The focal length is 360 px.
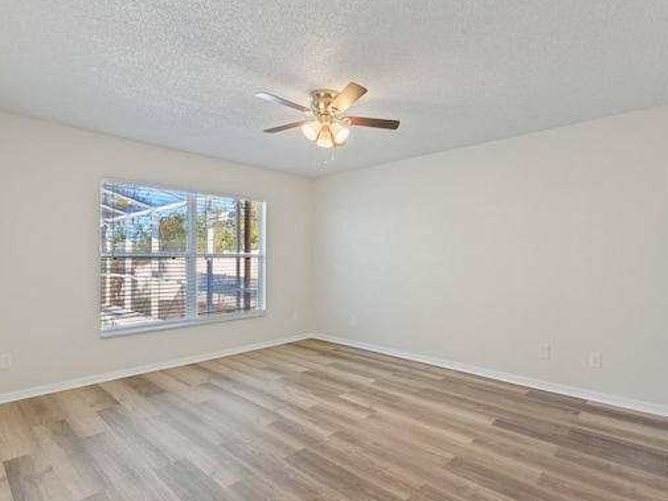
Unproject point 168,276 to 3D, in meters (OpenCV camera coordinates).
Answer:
(-1.95, 0.33, 4.56)

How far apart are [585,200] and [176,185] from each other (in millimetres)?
4401

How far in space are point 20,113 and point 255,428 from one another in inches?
136

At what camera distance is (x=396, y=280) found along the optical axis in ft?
15.5

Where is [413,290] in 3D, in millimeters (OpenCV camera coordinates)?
(1025, 509, 4527)

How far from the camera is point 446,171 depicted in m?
4.22

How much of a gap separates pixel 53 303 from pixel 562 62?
4.74 m

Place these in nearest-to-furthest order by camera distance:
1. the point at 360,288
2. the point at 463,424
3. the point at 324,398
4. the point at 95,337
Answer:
the point at 463,424, the point at 324,398, the point at 95,337, the point at 360,288

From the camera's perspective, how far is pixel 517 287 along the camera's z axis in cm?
357

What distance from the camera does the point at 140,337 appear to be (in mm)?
4265

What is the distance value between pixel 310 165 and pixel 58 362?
3513 millimetres

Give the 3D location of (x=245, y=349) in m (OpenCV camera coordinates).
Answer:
(-1.18, 1.36, 5.08)

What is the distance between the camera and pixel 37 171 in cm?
370

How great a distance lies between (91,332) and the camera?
3962 mm

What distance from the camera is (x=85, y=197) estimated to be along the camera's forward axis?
13.0ft

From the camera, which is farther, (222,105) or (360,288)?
(360,288)

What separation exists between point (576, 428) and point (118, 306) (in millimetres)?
4528

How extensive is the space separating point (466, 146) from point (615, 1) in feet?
7.57

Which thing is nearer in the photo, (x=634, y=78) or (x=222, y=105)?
(x=634, y=78)

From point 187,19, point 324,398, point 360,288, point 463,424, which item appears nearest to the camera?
point 187,19

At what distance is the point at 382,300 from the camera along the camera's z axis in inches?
192

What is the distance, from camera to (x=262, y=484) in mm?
2105
